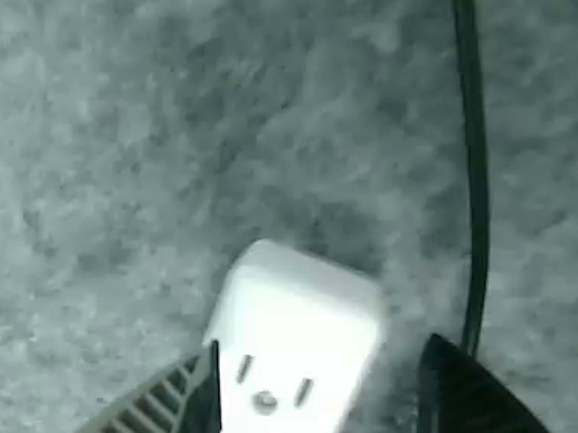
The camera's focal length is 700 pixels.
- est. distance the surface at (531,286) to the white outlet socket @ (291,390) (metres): 0.052
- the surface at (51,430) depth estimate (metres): 0.156
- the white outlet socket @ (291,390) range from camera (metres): 0.129
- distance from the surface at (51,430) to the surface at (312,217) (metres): 0.078
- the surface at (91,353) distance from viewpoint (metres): 0.149
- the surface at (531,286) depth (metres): 0.139
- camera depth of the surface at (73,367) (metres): 0.150
